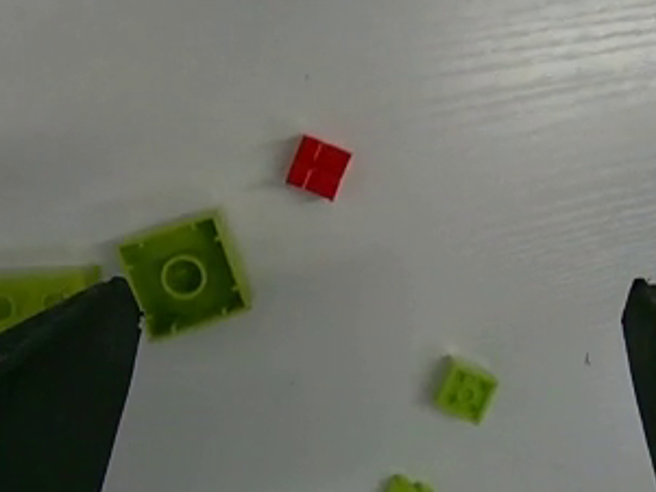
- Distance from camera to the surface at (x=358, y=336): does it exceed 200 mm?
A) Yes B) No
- A)
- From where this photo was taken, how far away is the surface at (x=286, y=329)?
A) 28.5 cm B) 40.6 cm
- A)
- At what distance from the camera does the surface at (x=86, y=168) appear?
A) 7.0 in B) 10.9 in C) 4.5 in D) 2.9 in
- B)
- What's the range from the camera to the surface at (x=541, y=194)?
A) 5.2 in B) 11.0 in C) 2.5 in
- B)
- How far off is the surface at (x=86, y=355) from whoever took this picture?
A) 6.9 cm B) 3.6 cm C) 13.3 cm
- C)
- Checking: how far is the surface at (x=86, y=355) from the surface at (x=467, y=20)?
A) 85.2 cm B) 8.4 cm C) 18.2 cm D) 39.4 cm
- C)
